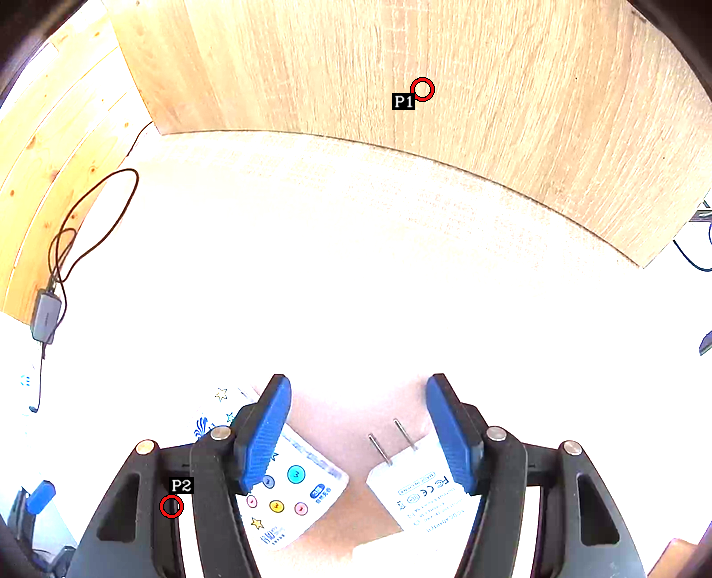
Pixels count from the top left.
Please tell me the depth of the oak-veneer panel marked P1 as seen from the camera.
11.9 cm
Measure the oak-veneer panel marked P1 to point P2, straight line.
21.9 cm
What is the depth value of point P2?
5.0 cm
